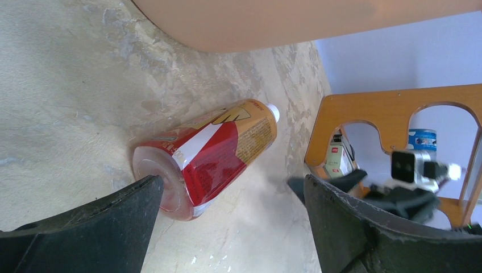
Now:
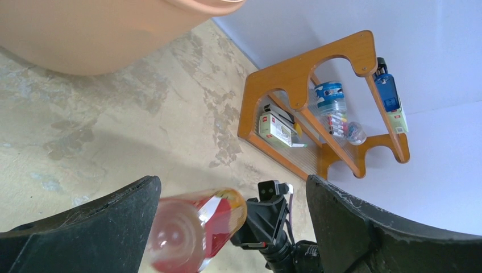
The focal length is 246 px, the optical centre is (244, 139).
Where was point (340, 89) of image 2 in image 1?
[435, 141]
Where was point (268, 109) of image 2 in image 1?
[338, 139]
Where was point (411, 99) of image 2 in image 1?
out of view
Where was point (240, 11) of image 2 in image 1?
hidden
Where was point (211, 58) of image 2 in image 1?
[301, 68]
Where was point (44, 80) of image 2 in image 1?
[149, 41]
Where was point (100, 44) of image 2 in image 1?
[278, 11]
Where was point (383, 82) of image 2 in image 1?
out of view
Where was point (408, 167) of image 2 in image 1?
hidden
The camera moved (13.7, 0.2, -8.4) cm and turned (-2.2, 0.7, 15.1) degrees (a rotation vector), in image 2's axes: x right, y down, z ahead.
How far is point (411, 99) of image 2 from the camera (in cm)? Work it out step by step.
Match in image 1: out of view, so can't triangulate
Depth ~ 77.6 cm
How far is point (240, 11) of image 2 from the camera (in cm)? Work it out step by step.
Match in image 1: hidden, so can't triangulate
Depth ~ 57.5 cm
